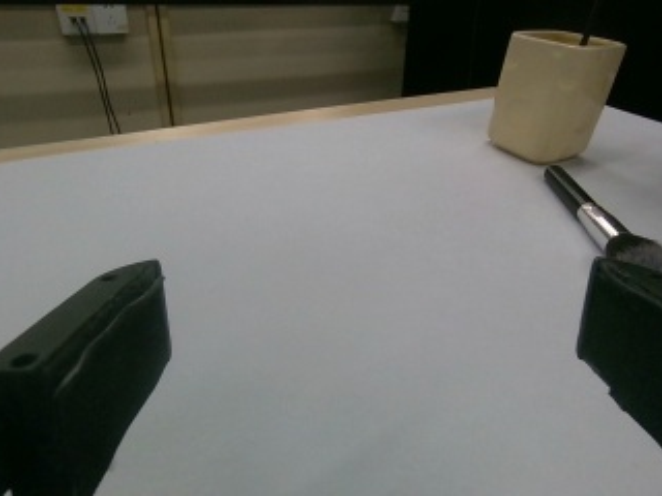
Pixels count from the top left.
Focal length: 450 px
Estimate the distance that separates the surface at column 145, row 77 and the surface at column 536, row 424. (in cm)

149.5 cm.

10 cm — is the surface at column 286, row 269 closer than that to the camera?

No.

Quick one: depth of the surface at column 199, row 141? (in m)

0.437 m.

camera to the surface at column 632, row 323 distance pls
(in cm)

7.9 cm.

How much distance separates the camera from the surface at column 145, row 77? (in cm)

138.8 cm.

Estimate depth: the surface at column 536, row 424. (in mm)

196 mm.

